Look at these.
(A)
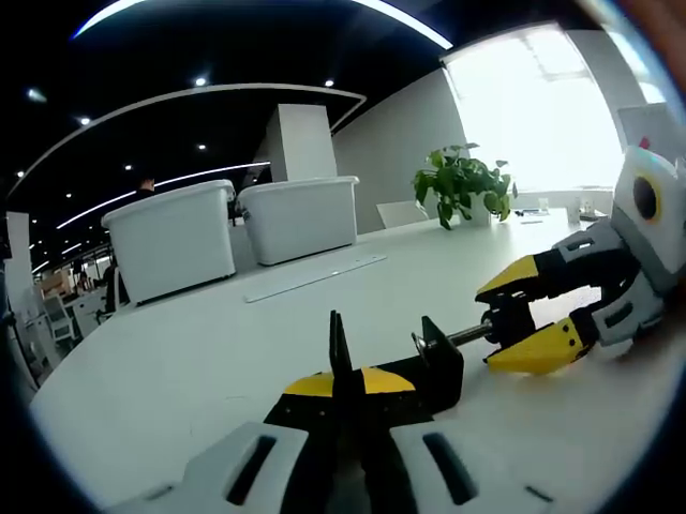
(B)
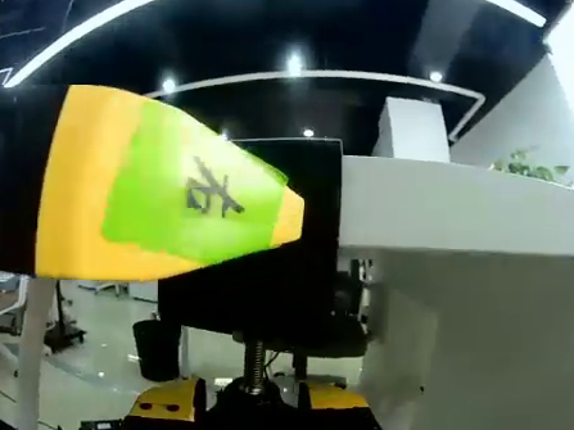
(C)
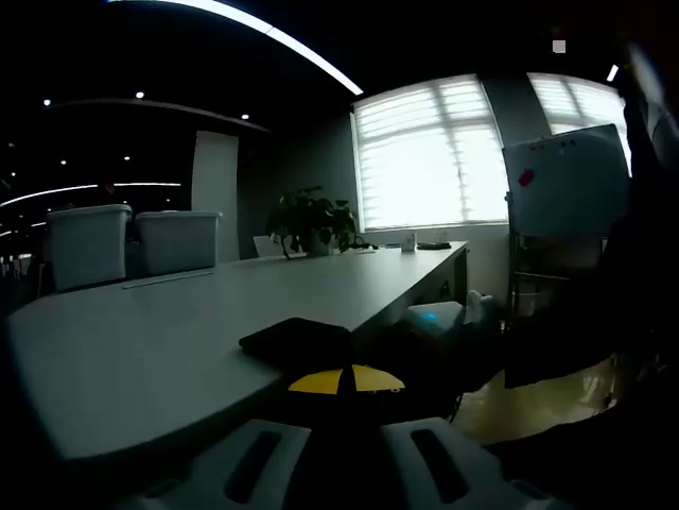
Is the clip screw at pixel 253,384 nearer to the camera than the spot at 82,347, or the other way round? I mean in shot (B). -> the clip screw at pixel 253,384
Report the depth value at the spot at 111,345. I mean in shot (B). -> about 137.5 cm
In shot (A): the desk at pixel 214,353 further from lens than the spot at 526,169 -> no
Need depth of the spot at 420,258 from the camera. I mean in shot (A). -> about 42.6 cm
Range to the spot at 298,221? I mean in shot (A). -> about 68.1 cm
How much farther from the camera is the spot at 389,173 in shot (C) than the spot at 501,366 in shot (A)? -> 230.8 cm
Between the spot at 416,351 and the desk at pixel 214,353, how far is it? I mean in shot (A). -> about 18.6 cm
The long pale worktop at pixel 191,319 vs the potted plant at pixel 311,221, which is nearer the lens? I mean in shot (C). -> the long pale worktop
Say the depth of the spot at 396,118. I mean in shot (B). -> about 300.3 cm
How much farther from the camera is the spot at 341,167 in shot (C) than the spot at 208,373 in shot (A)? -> 256.0 cm
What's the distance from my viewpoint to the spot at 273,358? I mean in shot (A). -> about 17.0 cm
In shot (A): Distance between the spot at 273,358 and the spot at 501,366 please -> about 16.5 cm
